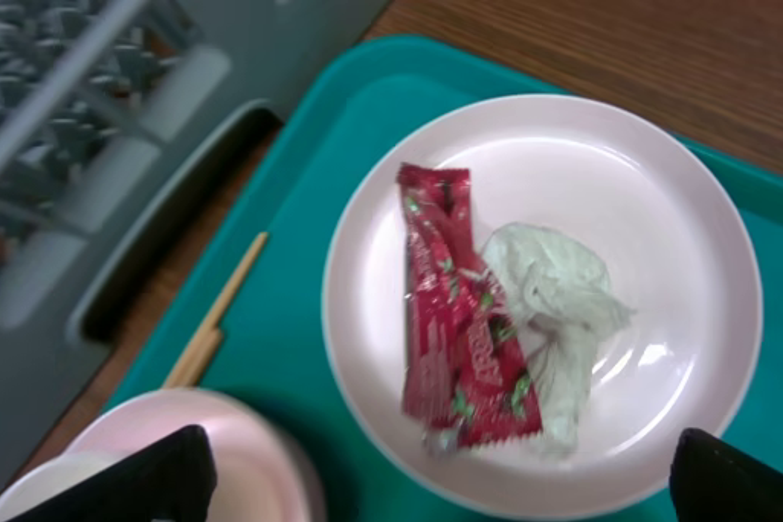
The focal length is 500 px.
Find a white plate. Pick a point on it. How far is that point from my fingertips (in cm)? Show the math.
Where the fingertips would meet: pixel (438, 454), depth ≈ 9.5 cm
White plate: pixel (582, 173), depth ≈ 23.6 cm
Ahead = object depth − fingertip depth = 23.6 − 9.5 = 14.1 cm
Right of the fingertips ≈ 6.8 cm
Down from the fingertips ≈ -8.2 cm
Distance = √(ahead² + right² + down²) = √(14.1² + 6.8² + (-8.2)²) = 17.7 cm
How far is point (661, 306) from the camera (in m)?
0.22
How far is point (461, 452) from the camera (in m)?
0.21
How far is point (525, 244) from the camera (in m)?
0.21
